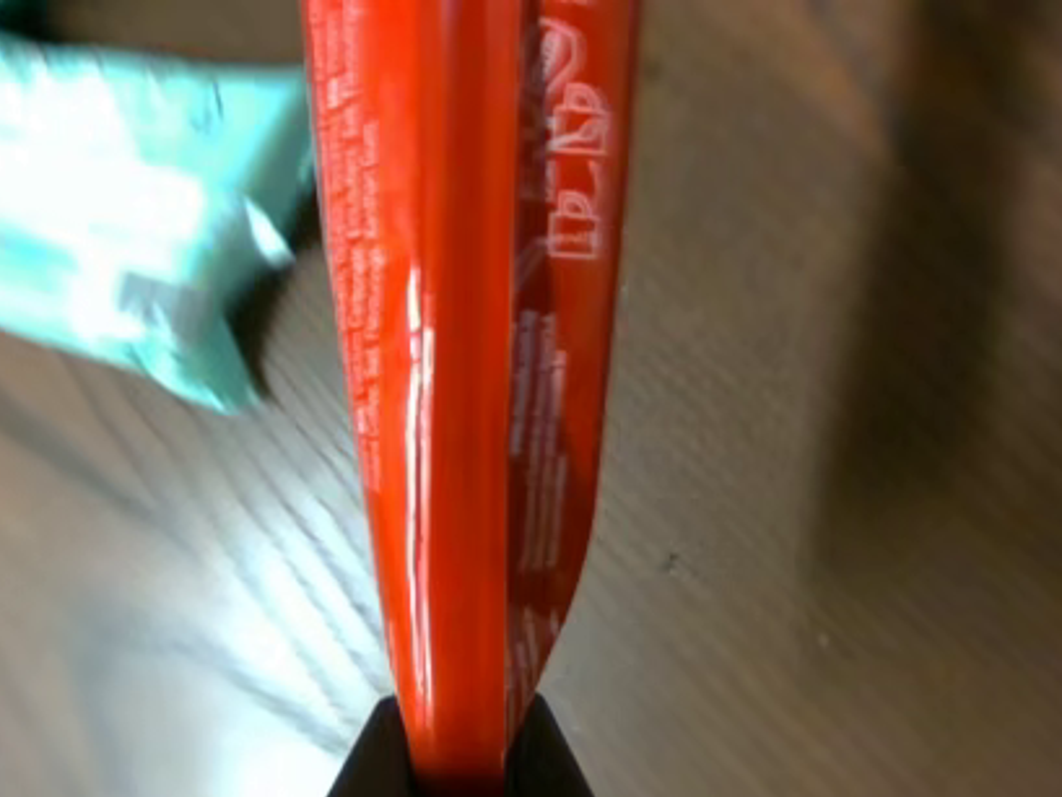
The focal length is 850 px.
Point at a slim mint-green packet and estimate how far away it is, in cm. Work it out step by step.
Location: (102, 170)
Opposite edges: (44, 342), (124, 52)
Size in pixels = √((124 − 44)² + (342 − 52)²) = 301 px
Actual size ≈ 7.3 cm
Distance = focal length × actual size ÷ size in pixels = 850 × 7.3 ÷ 301 = 20.6 cm
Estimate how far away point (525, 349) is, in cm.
7.2
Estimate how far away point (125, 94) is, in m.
0.197
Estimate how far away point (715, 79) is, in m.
0.184
